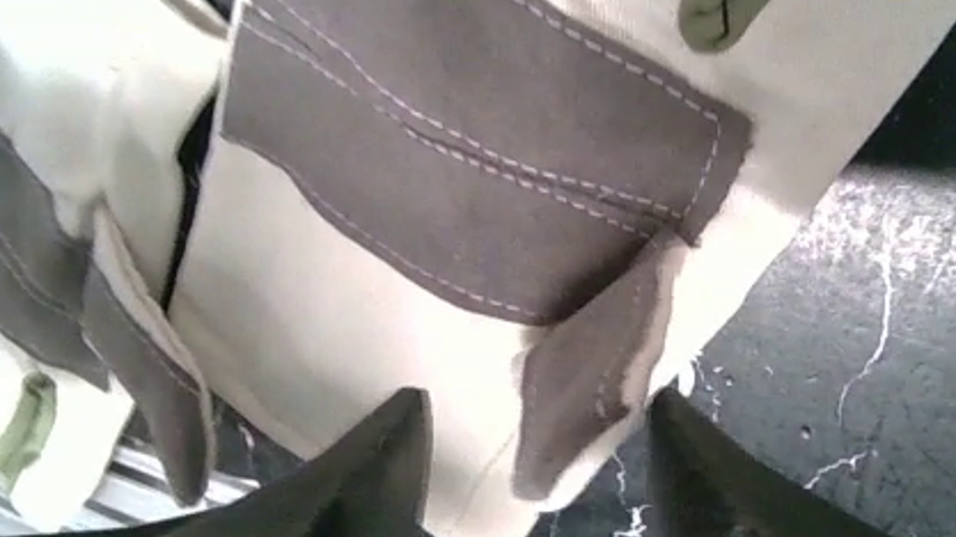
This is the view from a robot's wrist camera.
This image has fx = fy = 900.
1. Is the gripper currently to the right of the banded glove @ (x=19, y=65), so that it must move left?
Yes.
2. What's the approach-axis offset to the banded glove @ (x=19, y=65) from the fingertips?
Looks like 11.9 cm.
